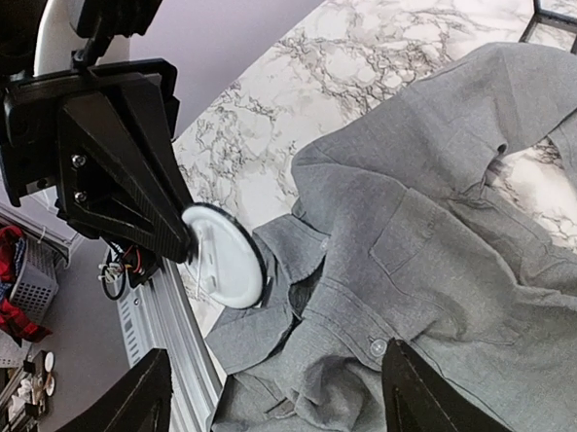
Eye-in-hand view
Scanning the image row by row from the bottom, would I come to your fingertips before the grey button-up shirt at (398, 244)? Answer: Yes.
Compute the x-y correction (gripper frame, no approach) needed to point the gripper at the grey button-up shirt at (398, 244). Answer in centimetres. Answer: Go 9.9 centimetres right and 5.4 centimetres down.
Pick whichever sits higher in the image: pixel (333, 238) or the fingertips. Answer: Pixel (333, 238) is higher in the image.
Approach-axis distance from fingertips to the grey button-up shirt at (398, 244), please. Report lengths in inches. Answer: 5.6 inches ahead.
